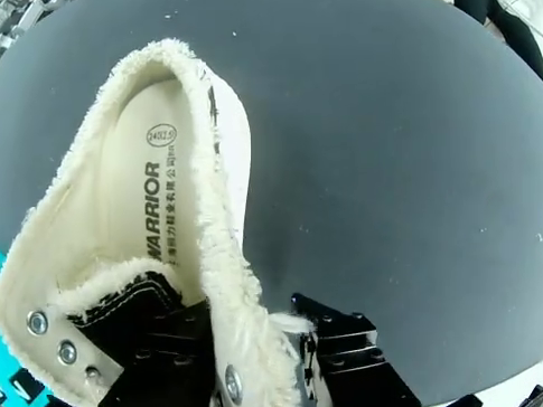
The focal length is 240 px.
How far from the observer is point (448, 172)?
120mm

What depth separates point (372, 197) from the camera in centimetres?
12.3

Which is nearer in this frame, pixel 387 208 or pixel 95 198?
pixel 95 198

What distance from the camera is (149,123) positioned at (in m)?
0.100

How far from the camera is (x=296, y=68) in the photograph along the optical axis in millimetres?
124

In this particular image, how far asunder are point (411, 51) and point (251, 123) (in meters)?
0.128

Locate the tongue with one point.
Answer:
(133, 296)

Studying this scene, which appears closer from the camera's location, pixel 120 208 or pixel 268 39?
pixel 120 208

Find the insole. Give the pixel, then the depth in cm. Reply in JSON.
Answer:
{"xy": [167, 190], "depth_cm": 10.3}

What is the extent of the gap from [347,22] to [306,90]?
0.068 meters

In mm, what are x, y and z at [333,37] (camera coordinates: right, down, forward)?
(42, -108, 123)

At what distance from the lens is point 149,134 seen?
0.331 ft

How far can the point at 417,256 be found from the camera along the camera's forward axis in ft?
0.400

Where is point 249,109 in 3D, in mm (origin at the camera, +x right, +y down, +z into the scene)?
(-12, -54, 126)

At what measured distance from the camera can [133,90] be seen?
93mm

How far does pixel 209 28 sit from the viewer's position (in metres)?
0.127

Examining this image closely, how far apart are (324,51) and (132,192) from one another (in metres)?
0.137

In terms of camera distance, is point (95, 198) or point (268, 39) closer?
point (95, 198)

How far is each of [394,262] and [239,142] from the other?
11.2 centimetres
